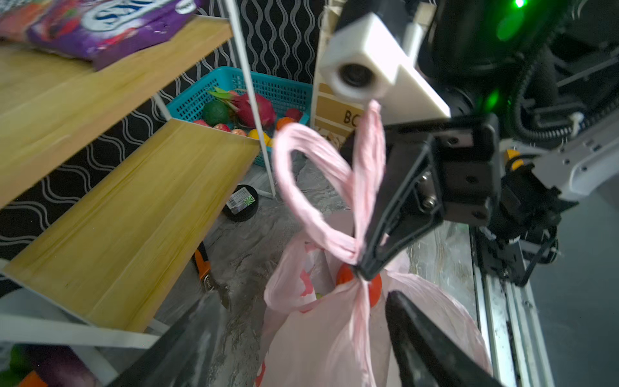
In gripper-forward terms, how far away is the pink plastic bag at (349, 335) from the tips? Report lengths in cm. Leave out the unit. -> 1.7
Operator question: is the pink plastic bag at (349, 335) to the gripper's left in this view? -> No
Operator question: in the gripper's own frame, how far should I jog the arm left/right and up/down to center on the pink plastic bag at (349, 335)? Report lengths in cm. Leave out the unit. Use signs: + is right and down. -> [2.9, 5.1]
